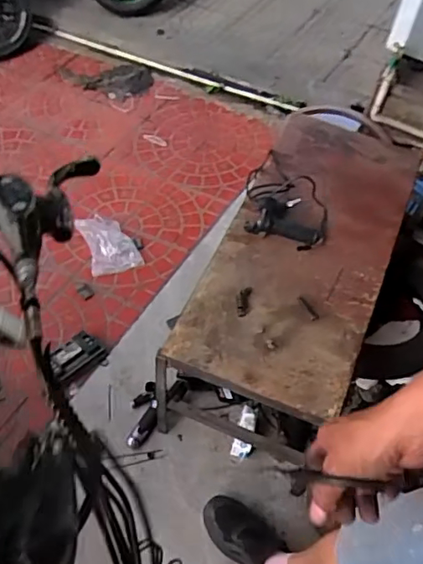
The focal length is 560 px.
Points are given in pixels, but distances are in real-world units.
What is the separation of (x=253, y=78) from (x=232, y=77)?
0.112 m

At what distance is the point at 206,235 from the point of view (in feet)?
5.627

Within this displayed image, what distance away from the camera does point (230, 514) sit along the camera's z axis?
1150mm

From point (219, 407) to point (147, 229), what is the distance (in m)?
0.645

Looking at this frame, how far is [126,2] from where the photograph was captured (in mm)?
2473

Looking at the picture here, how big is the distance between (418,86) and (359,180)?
715mm

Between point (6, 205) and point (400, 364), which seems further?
point (400, 364)

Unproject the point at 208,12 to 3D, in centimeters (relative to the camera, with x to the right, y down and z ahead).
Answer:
(-1.7, -114.7, 250.6)

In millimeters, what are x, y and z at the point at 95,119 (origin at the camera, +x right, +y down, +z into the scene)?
(-435, -599, 2122)

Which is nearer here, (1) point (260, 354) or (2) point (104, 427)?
(1) point (260, 354)

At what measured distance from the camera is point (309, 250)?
1.207 metres

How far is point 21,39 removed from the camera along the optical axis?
2.400 meters

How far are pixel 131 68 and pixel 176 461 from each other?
166.2 cm

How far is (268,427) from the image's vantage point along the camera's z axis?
52.36 inches

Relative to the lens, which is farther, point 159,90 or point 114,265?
point 159,90

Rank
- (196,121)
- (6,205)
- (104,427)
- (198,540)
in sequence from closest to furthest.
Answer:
(6,205), (198,540), (104,427), (196,121)

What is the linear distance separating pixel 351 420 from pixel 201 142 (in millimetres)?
1644

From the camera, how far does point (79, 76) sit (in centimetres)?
227.9

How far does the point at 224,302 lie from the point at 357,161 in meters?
0.528

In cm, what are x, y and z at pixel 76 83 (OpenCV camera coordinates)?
(-53.1, -77.3, 224.9)

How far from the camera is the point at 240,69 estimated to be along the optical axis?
2300 millimetres

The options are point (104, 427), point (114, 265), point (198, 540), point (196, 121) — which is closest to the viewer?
point (198, 540)

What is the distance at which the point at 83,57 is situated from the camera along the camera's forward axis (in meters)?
2.374
